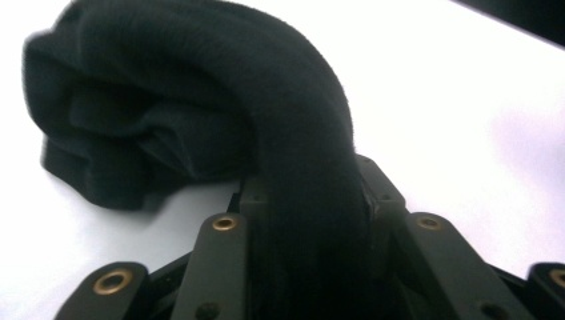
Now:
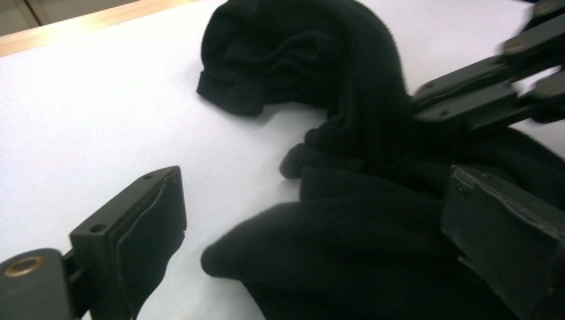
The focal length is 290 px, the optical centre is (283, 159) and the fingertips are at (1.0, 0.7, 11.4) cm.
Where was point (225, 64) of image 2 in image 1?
[74, 131]
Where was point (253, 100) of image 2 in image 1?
[126, 190]
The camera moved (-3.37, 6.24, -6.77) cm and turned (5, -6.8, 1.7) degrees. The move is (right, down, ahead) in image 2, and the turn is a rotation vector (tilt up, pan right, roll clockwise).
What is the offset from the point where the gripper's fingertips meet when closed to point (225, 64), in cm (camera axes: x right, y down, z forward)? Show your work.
Match in image 1: (74, 131)
Lens distortion: small
Corrected for the turn = (74, 131) rotated by (-5, 6.8, -1.7) degrees = (123, 163)
Disparity in x = 123 - 225 = -102 px
Pixels from centre = 123 - 283 = -160 px
Depth = (focal length * move right - pixels from centre * move ahead) / disparity = (290 * (-3.37) - (-160) * (-6.77)) / (-102) = (-977.3 - 1083.2) / (-102) = -2060.5 / (-102) = 20.2 cm
Right of the camera = (x - centre x) * depth / focal length = (225 - 283) * 20.2 / 290 = -4.0 cm
Down from the camera = (y - centre y) * depth / focal length = (64 - 159) * 20.2 / 290 = -6.6 cm
From the fingertips = (right, down, depth) - fingertips = (-4.0, -6.6, 20.2) - (1.0, 0.7, 11.4) = (-5.0, -7.3, 8.8) cm
Would the fingertips close on that exact spot? no
